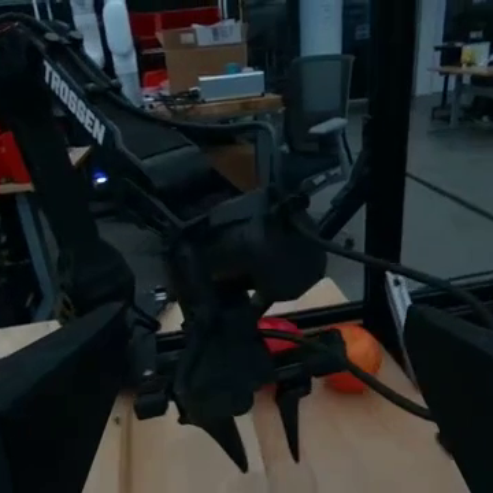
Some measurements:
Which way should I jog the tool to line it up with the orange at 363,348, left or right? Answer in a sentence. With respect to the fingers, the orange at 363,348 is located on the right.
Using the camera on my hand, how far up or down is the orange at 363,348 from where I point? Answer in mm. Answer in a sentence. In the end effector frame, the vertical misalignment between the approach axis and the orange at 363,348 is 220 millimetres down.
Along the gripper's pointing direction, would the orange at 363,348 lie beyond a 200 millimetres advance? Yes
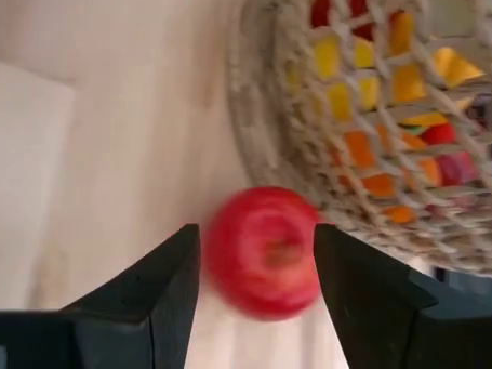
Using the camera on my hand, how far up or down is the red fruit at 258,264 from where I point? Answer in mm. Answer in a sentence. In the end effector frame, the vertical misalignment between the approach axis and the red fruit at 258,264 is 57 millimetres down.
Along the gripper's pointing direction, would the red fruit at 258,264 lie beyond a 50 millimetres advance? Yes
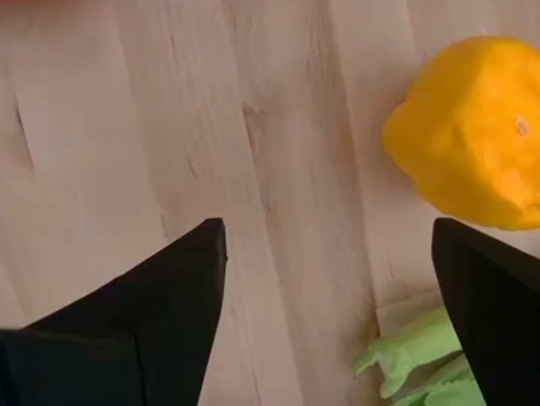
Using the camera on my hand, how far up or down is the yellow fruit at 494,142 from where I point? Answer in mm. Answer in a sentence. In the end effector frame, the vertical misalignment between the approach axis and the yellow fruit at 494,142 is 5 millimetres up.
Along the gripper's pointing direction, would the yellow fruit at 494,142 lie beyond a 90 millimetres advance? No
